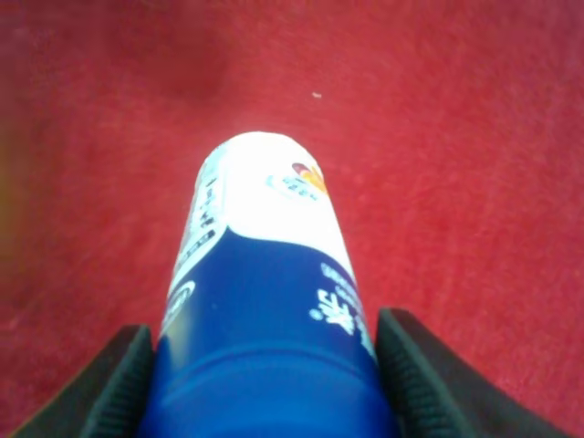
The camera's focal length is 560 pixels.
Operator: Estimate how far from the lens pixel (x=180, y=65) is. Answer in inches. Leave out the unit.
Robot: 13
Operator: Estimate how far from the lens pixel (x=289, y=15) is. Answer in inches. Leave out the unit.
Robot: 13
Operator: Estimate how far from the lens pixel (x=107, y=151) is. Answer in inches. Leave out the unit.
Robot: 14
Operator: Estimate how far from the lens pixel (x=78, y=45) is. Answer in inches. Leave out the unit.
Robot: 13
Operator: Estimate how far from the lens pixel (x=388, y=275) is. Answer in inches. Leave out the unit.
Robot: 14
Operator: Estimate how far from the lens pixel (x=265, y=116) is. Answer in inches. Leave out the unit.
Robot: 14
